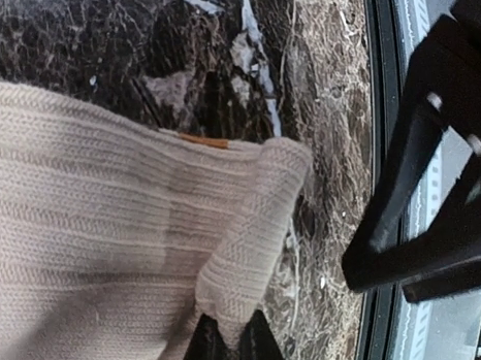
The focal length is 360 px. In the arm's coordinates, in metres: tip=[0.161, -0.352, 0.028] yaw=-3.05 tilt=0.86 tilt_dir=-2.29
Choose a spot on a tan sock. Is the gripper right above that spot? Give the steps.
Tan sock: pixel (58, 229)
Where the gripper would land: (197, 307)
Error right in the image ≈ -0.046 m
Error up in the image ≈ 0.029 m
Image right, in the arm's axes = (cos(yaw), sin(yaw)) = (cos(-3.05), sin(-3.05)) = (-0.996, -0.091)
Image up, in the arm's axes = (-sin(yaw), cos(yaw)) = (0.091, -0.996)
Move = error right × image right + error up × image up = -0.046 × (-0.996, -0.091) + 0.029 × (0.091, -0.996) = (0.048, -0.025) m
Goal = tip + move = (0.161, -0.352) + (0.048, -0.025) = (0.209, -0.377) m
Length of the move = √(0.048² + (-0.025)²) = 0.054 m
Lined up (within 0.02 m)? 0.054 ≥ 0.02, so no
